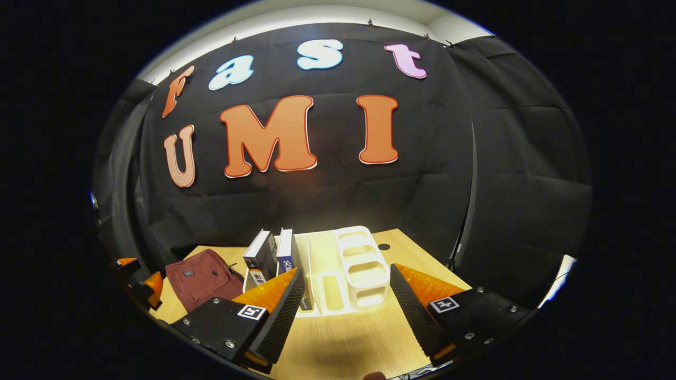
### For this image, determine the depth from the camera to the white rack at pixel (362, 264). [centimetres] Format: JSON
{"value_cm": 37.2}

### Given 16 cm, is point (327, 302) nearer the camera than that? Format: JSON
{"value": false}

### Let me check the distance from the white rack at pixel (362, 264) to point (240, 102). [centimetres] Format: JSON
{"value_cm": 77.4}

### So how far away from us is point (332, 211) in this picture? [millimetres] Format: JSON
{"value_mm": 707}

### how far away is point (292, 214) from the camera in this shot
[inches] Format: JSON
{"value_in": 26.8}

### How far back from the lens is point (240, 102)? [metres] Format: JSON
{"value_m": 0.506}

